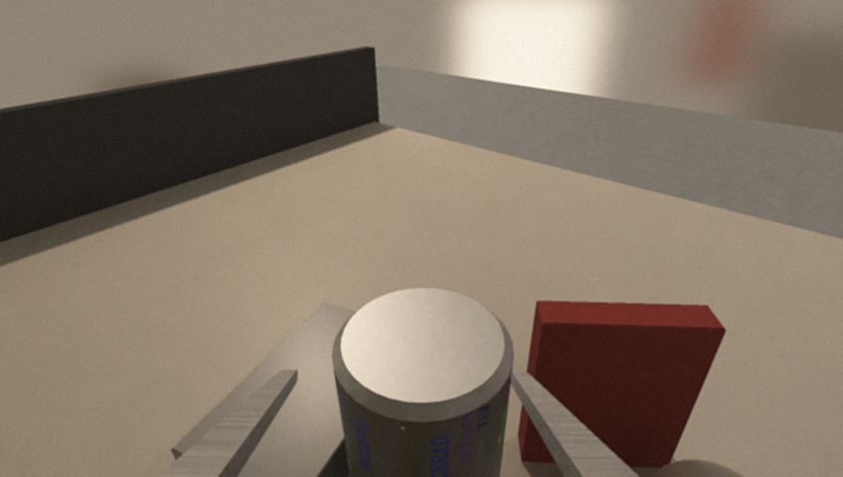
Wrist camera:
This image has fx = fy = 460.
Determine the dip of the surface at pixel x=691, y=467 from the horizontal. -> Approximately 38 deg.
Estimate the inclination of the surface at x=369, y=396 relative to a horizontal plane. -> Approximately 44 deg.
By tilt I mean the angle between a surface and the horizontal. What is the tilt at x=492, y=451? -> Approximately 90 deg.
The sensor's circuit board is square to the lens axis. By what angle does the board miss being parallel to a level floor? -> Approximately 59 deg.
